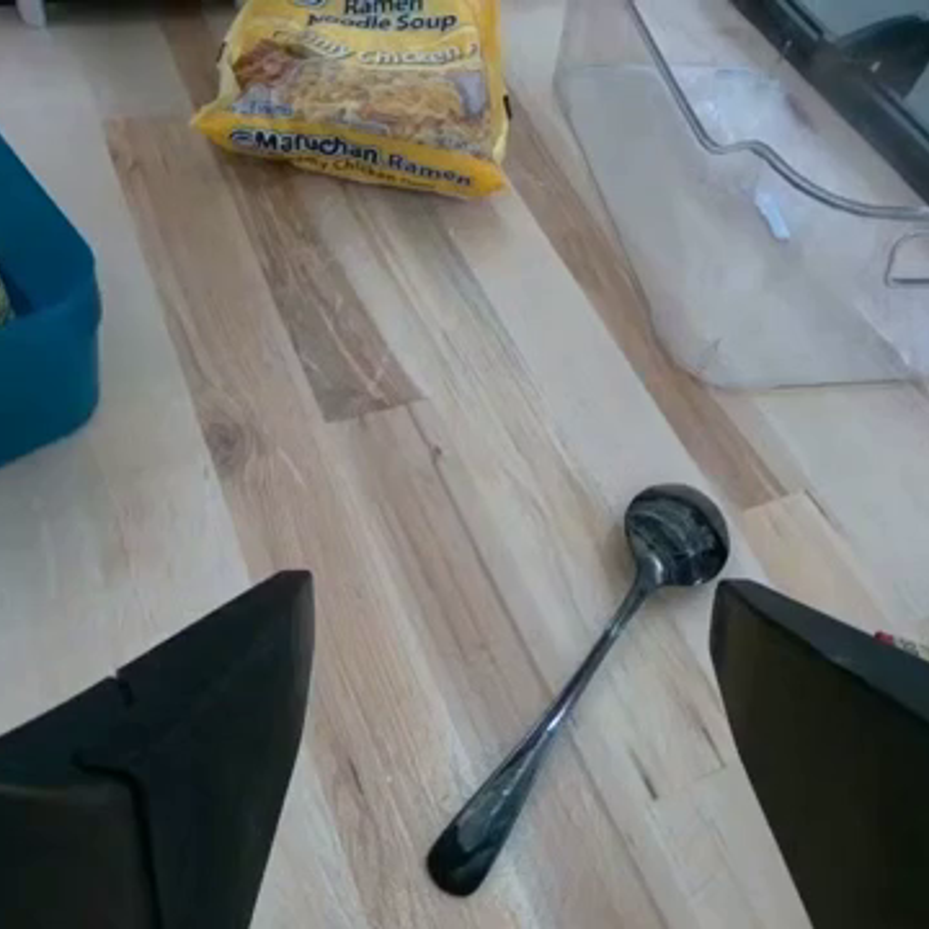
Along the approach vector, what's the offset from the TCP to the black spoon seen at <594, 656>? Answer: About 14 centimetres along the axis.
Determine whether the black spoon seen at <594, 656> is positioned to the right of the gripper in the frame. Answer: yes
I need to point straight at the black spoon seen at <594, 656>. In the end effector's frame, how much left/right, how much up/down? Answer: Shift 4 centimetres right and 10 centimetres down.
